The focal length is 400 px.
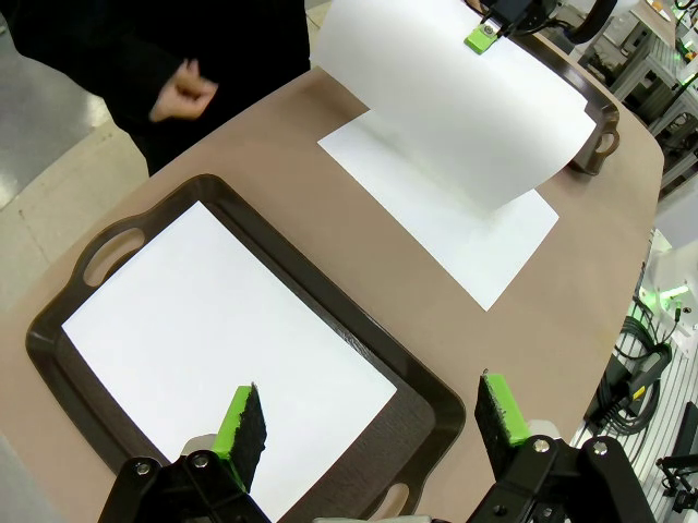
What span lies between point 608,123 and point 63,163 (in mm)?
1856

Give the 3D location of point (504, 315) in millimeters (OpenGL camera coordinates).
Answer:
(188, -59, -447)

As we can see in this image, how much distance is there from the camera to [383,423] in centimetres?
37.2

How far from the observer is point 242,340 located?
37.5 centimetres

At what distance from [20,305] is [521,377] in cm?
58.8

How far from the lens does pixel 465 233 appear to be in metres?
0.48

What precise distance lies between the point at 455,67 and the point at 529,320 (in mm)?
309

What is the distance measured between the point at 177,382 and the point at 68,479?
17.1 cm

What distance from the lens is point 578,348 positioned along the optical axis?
0.45 meters

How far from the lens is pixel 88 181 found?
4.312ft

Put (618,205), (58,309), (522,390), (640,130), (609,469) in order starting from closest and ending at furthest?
(609,469)
(58,309)
(522,390)
(618,205)
(640,130)

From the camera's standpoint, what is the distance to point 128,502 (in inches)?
2.84

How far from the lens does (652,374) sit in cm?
57.6

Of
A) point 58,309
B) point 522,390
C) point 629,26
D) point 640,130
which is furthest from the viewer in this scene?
point 629,26

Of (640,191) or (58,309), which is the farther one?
(640,191)

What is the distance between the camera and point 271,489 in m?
0.33

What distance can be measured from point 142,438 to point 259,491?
12.4cm

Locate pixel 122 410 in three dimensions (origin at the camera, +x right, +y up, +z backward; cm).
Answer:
(-22.1, -14.1, -32.5)

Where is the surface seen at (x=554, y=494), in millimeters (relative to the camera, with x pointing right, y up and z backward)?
(57, -63, -86)

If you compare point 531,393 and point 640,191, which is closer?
point 531,393

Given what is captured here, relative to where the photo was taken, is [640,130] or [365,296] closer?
[365,296]

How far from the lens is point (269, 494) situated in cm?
32.5

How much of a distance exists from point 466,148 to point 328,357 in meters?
0.26
